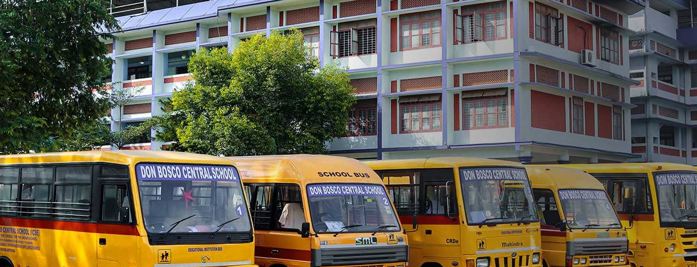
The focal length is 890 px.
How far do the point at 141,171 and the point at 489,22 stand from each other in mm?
23915

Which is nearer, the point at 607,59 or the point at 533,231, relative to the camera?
the point at 533,231

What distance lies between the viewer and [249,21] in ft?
133

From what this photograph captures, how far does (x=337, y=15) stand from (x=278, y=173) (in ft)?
77.8

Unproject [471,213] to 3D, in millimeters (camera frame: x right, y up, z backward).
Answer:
(2148, -1407, -15511)

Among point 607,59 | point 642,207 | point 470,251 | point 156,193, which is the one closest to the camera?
point 156,193

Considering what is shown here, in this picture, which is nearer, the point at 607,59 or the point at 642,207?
the point at 642,207

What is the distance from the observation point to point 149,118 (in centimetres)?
4440

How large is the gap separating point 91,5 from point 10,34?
85.6 inches

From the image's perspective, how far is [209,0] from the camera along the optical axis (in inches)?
1881

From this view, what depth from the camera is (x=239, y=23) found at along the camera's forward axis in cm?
4075

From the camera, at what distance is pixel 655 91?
153ft

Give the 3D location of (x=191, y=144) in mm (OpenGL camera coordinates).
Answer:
(-5866, -421, -33715)

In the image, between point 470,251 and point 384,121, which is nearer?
point 470,251

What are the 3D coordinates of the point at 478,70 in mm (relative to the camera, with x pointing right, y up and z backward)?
(5045, 2446, -34533)

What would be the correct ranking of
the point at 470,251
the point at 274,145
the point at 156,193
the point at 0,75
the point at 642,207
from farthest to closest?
the point at 274,145
the point at 0,75
the point at 642,207
the point at 470,251
the point at 156,193

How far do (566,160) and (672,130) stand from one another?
61.0 feet

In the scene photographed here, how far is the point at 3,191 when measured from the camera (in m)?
15.4

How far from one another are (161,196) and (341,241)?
296 centimetres

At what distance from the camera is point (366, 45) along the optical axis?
1466 inches

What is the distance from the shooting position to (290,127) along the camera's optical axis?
113ft

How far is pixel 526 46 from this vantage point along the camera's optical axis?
110 feet

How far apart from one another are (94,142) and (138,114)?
3.21m
